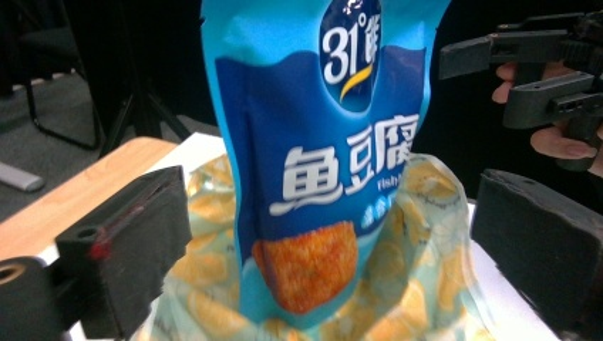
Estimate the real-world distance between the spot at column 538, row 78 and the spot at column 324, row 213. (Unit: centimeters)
It comes to 19.6 centimeters.
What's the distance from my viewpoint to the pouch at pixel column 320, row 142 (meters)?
Around 0.157 meters.
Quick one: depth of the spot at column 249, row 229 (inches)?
7.0 inches.
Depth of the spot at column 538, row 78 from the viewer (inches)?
Around 9.1 inches.
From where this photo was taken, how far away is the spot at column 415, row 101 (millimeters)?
That's 208 millimeters.
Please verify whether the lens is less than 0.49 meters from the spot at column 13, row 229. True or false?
true
